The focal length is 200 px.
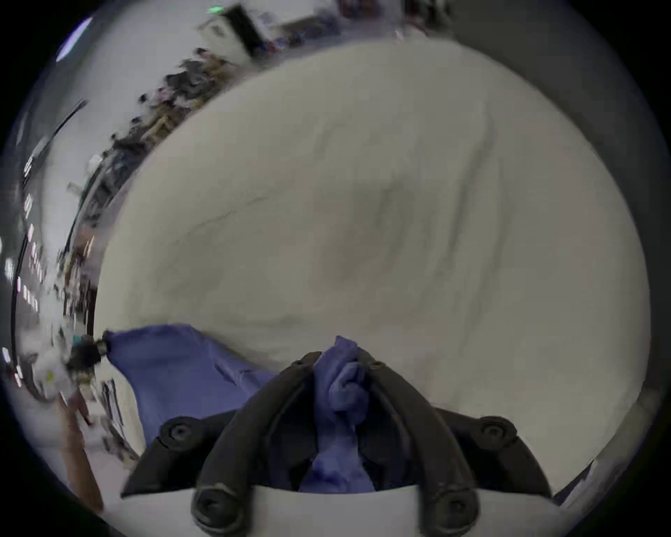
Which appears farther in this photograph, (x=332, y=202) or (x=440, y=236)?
(x=332, y=202)

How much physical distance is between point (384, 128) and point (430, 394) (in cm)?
36.0

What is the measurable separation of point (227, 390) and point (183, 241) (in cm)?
30.4

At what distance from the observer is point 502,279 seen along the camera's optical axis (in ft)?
0.537

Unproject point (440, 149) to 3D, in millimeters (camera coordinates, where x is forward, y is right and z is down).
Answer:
(223, 149, -168)

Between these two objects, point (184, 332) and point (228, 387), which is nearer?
point (228, 387)

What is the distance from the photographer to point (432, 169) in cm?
21.8

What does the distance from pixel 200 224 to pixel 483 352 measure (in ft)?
1.487

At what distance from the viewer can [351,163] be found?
9.88 inches

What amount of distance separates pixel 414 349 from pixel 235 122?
2.147 ft

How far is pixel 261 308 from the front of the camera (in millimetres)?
223

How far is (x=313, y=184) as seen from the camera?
0.839 feet

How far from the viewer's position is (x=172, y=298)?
27.5 cm

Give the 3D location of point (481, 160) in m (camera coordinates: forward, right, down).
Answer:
(0.204, 0.206, -0.152)

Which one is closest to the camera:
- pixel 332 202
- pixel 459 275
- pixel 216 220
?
pixel 459 275

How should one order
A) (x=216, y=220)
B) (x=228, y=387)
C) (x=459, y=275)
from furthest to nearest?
1. (x=216, y=220)
2. (x=459, y=275)
3. (x=228, y=387)

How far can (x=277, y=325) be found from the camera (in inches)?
8.34

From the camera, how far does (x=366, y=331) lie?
0.615ft

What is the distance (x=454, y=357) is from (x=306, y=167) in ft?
1.005

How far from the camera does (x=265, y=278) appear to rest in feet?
0.763

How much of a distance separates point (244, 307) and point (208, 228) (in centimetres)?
17.0

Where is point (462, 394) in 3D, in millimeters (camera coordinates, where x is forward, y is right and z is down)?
(143, 125, 124)
